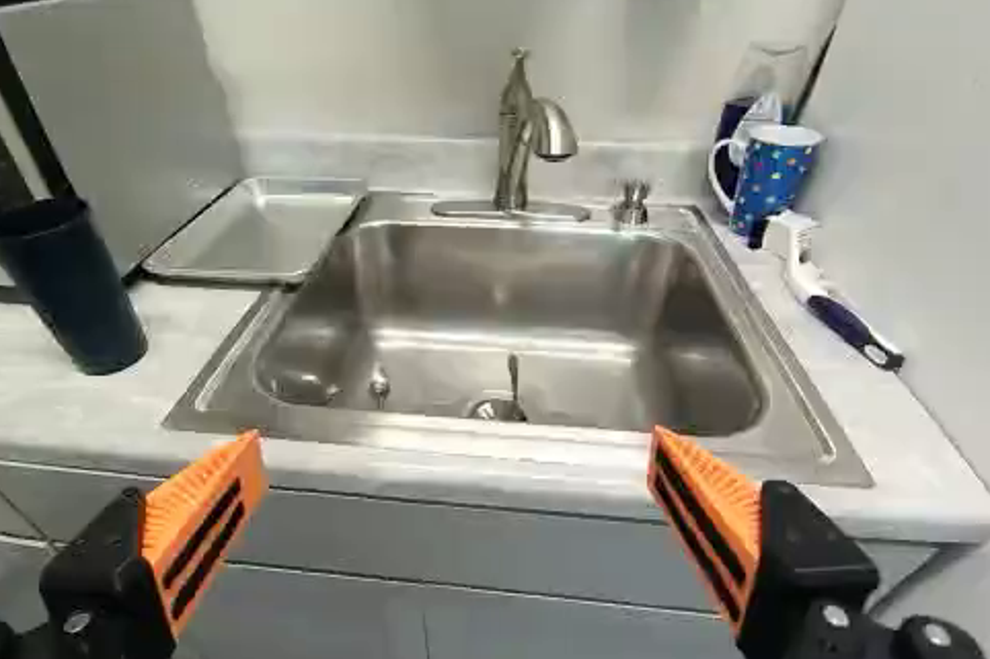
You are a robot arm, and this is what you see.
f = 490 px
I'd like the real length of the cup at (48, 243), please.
16.9 centimetres

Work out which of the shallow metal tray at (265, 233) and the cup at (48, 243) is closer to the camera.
The cup

